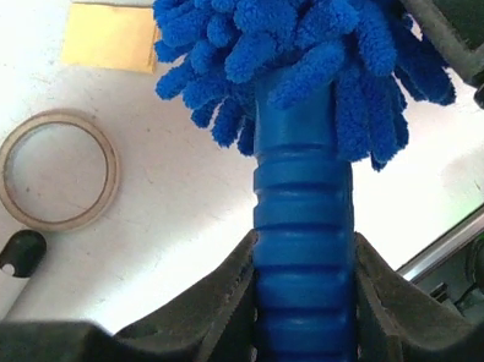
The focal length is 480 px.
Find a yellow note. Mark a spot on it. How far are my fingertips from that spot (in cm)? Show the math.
Where the fingertips would meet: at (304, 240), depth ≈ 14.9 cm
Yellow note: at (112, 37), depth ≈ 38.7 cm
Forward = object depth − fingertip depth = 38.7 − 14.9 = 23.8 cm
Right of the fingertips ≈ -15.8 cm
Down from the fingertips ≈ -13.6 cm
Total distance = √(forward² + right² + down²) = √(23.8² + (-15.8)² + (-13.6)²) = 31.6 cm
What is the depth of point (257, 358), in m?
0.109
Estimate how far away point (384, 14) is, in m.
0.114
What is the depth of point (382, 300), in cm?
9.2
